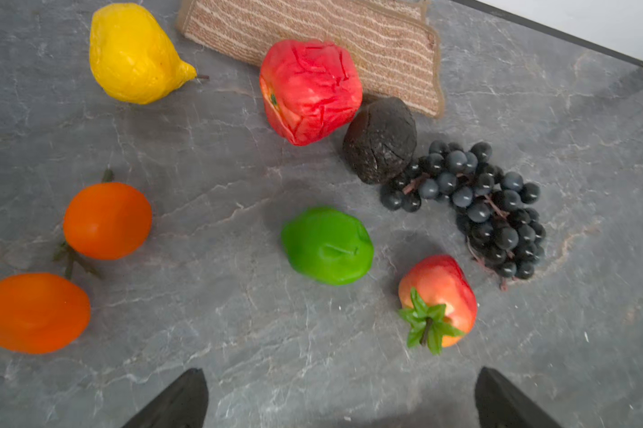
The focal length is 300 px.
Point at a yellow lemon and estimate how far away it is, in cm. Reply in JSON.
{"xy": [139, 69], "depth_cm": 18.5}
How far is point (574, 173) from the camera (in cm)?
38.1
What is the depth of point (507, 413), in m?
0.08
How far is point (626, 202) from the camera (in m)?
0.40
